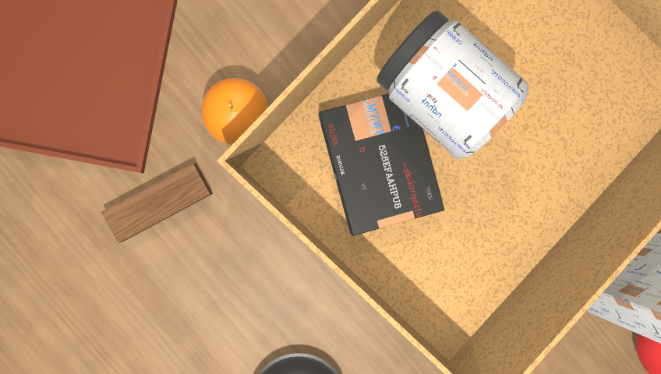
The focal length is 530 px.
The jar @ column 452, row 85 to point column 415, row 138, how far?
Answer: Approximately 0.094 m.
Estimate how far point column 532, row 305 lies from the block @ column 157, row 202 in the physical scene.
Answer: Approximately 0.369 m.
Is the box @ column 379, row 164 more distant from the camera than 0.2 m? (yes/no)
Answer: Yes.
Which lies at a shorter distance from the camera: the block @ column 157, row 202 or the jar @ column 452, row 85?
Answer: The jar.
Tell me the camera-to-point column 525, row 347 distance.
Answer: Approximately 0.450 m.
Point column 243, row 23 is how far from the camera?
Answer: Approximately 0.531 m.
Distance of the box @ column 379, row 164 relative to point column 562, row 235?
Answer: Approximately 0.211 m.
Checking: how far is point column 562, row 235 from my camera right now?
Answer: Approximately 0.549 m.
